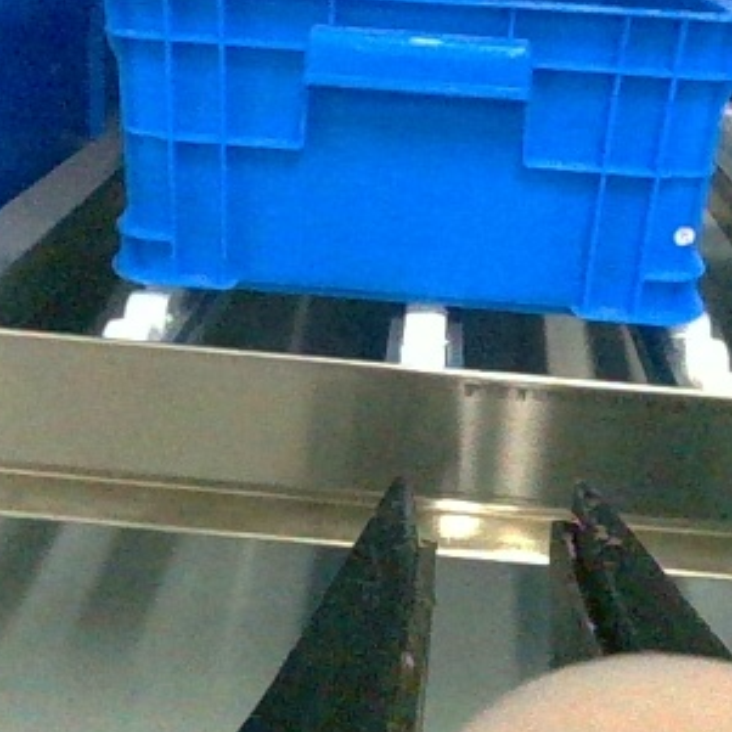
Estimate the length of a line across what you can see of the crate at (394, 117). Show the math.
Physical span ~ 28.8 cm
Endpoints: (122, 96), (716, 142)
Span in the image = sqrt((716 - 122)**2 + (142 - 96)**2) = 596 px
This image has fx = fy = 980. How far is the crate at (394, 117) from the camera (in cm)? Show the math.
Distance from the camera = focal length * physical span / span in the image = 980 * 28.8 / 596 = 47.4 cm
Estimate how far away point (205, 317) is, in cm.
56.1
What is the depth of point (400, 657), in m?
0.076
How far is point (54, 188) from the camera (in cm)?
59.3
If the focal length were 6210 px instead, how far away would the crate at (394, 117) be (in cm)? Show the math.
Distance from the camera = focal length * physical span / span in the image = 6210 * 28.8 / 596 = 300.1 cm
